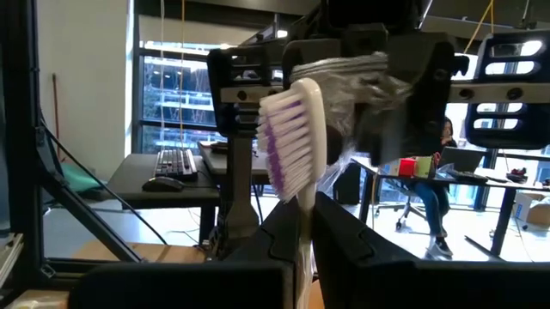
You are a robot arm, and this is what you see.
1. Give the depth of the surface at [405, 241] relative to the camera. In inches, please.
121.7
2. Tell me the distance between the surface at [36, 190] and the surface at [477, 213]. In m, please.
5.051
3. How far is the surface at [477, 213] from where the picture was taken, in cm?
413.2
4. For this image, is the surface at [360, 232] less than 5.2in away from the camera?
Yes.
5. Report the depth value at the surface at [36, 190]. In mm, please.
469
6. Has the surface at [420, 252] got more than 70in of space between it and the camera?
Yes.
